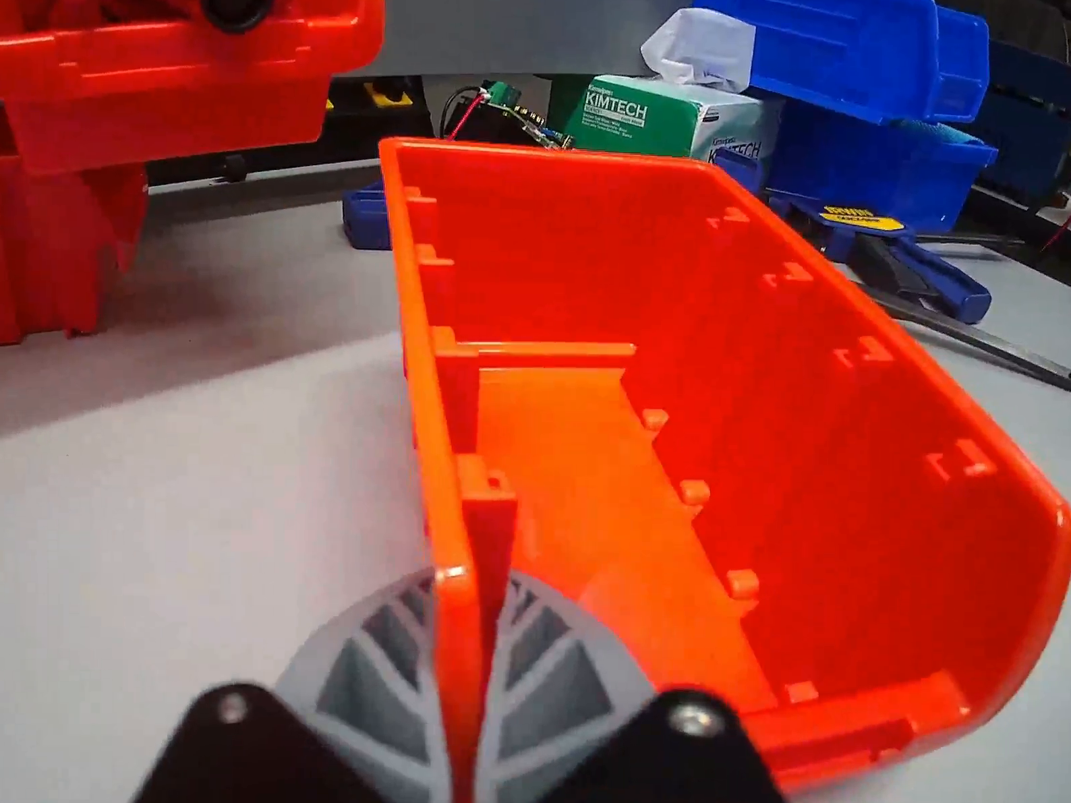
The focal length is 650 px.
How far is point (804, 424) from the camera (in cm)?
15.5
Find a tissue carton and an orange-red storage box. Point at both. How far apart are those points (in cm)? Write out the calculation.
Tissue carton: pixel (620, 114), depth ≈ 40.6 cm
Orange-red storage box: pixel (914, 584), depth ≈ 12.2 cm
Offset in the image plane ≈ 22.0 cm
Depth offset = 40.6 − 12.2 = 28.4 cm
Distance = √(offset in the image plane² + depth offset²) = √(22.0² + 28.4²) = 35.9 cm
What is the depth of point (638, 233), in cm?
22.3
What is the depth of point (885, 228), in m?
0.373
